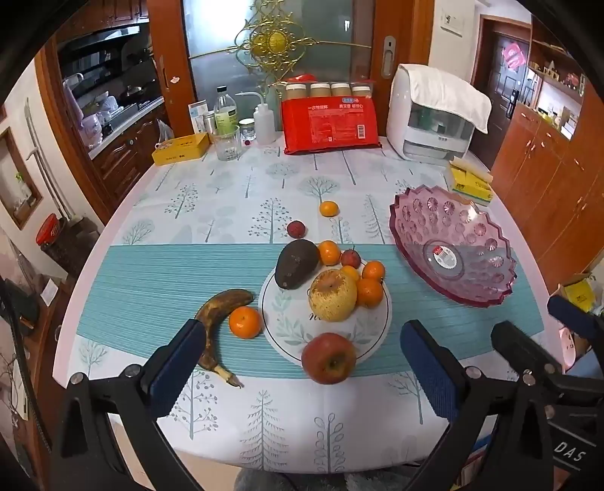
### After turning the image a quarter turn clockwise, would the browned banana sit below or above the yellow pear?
above

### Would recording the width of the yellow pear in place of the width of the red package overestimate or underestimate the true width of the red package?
underestimate

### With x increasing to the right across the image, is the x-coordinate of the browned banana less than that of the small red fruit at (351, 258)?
yes

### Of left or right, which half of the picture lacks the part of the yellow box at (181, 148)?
right

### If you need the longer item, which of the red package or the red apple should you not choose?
the red apple

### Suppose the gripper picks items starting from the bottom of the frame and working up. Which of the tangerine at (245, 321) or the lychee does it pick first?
the tangerine

